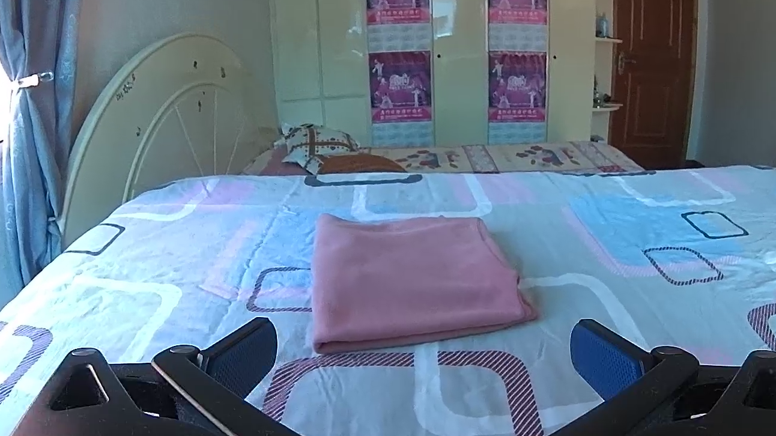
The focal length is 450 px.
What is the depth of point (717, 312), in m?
0.478
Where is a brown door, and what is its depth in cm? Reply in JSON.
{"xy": [654, 51], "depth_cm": 320.1}
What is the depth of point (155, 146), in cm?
122.0
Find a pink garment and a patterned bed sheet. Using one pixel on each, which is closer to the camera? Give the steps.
Pink garment: at (414, 279), depth ≈ 52.9 cm
Patterned bed sheet: at (636, 243), depth ≈ 66.3 cm
Compare the depths: 52.9 < 66.3
Closer: pink garment
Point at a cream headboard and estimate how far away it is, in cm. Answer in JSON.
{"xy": [155, 123], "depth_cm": 121.7}
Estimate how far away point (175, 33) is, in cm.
138.3
